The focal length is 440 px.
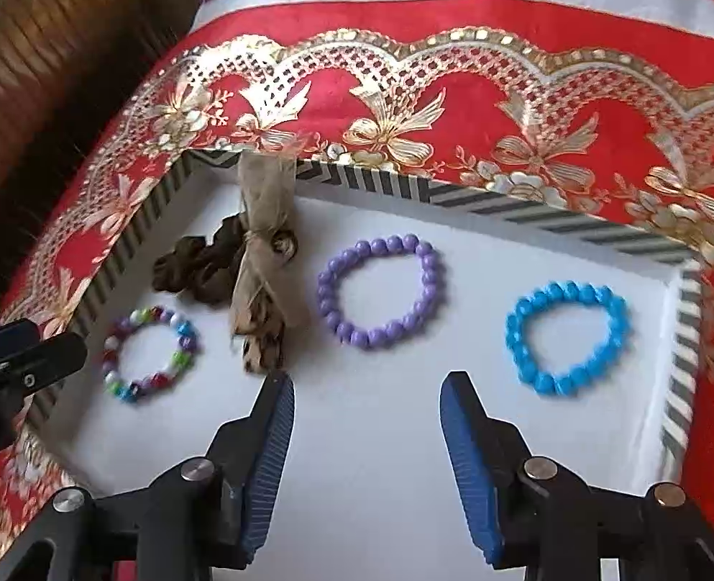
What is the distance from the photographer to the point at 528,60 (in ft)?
0.865

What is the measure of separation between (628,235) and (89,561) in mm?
236

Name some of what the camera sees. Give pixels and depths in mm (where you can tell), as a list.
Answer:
- white tray (392, 482): 194 mm
- purple bracelet (377, 291)

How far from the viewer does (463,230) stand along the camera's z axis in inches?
9.68

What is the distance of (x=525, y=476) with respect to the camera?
7.5 centimetres

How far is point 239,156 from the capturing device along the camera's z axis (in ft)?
0.910

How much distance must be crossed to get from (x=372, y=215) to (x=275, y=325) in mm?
92

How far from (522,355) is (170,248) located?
0.238 meters

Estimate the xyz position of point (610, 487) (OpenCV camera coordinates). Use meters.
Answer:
(0.116, 0.092, 0.166)

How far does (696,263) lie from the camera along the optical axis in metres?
0.167

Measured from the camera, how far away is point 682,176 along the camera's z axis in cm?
22.7

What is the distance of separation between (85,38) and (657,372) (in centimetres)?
69.2

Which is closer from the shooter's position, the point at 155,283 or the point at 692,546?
the point at 692,546

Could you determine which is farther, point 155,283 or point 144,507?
point 155,283

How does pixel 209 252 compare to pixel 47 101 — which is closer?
pixel 209 252

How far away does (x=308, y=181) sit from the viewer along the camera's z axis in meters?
0.269

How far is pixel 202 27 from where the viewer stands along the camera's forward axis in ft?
1.307

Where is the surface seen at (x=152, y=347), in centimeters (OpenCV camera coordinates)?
(-13.1, 3.7, 26.1)
